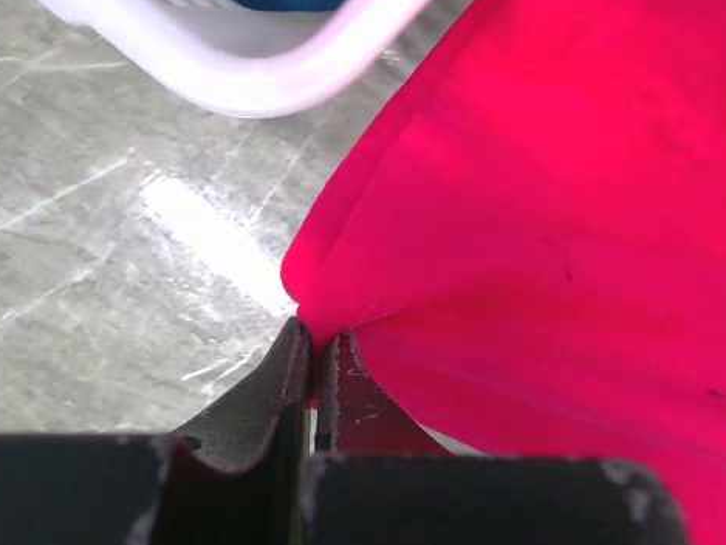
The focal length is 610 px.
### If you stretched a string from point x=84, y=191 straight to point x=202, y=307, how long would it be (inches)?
Approx. 2.9 inches.

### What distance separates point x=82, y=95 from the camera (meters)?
Approx. 0.254 meters.

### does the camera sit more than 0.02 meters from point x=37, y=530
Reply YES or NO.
YES.

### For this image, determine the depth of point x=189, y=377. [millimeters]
Approx. 280 millimeters.

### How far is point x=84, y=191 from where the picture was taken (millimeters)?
Approx. 264 millimeters.

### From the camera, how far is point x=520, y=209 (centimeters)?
Approx. 22.1 centimeters.

